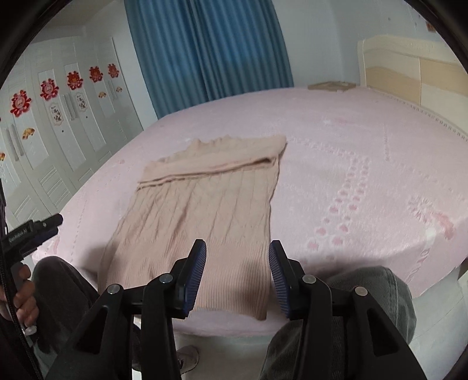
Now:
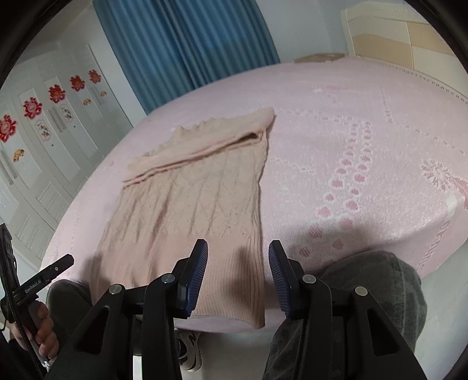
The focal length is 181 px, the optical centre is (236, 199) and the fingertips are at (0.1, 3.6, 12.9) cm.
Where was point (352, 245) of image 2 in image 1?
[342, 259]
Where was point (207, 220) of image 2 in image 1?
[225, 228]
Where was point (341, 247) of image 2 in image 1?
[332, 259]
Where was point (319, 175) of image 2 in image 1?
[320, 202]
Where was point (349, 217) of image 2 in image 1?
[341, 237]
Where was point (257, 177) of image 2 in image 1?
[269, 198]
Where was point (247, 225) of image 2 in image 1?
[260, 237]
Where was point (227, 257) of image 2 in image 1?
[240, 263]
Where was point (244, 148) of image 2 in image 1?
[258, 170]
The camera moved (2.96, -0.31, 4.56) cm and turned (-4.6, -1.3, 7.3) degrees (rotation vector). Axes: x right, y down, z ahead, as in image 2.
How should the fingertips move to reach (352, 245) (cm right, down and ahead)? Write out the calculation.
Same point in image 1: (342, 259)
Lens distortion: too large to triangulate
Estimated depth ≈ 14.4 cm
Right of the camera ≈ 11.1 cm
Down from the camera ≈ 4.4 cm
From the fingertips = (right, down, depth) - fingertips = (11.1, 4.4, 14.4) - (0.1, 3.6, 12.9) = (11.0, 0.8, 1.5) cm
If I closed now, would that point be between the fingertips? no
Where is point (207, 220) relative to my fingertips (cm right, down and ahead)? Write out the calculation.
Same point in image 1: (225, 228)
Lens distortion: small
With the camera's turn undone = (225, 228) rotated by (4.6, 1.3, -7.3) degrees = (232, 214)
Shift in x = 232 - 207 = 25 px
Pixels from centre = 232 - 236 = -4 px
Depth = (focal length * move right - pixels from centre * move ahead) / shift = (181 * 2.96 - (-4) * 4.56) / 25 = (535.76 - (-18.24)) / 25 = 554 / 25 = 22.2 cm
Right of the camera = (x - centre x) * depth / focal length = (207 - 236) * 22.2 / 181 = -3.6 cm
Down from the camera = (y - centre y) * depth / focal length = (220 - 199) * 22.2 / 181 = 2.6 cm
From the fingertips = (right, down, depth) - fingertips = (-3.6, 2.6, 22.2) - (0.1, 3.6, 12.9) = (-3.7, -1.0, 9.3) cm
If I closed now, would that point be between the fingertips? no
